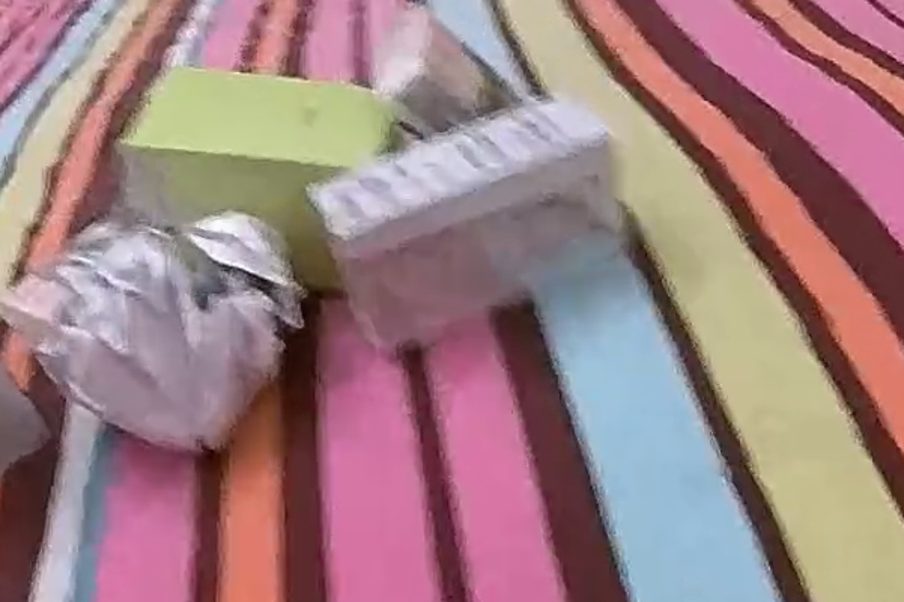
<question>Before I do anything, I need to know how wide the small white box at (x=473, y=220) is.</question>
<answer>The small white box at (x=473, y=220) measures 5.4 cm across.</answer>
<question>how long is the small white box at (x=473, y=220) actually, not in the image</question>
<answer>The actual length of the small white box at (x=473, y=220) is close to 8.4 cm.</answer>
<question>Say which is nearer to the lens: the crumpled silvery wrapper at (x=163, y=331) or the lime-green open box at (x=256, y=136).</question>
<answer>Measured from the camera, the closer of the crumpled silvery wrapper at (x=163, y=331) and the lime-green open box at (x=256, y=136) is the crumpled silvery wrapper.</answer>
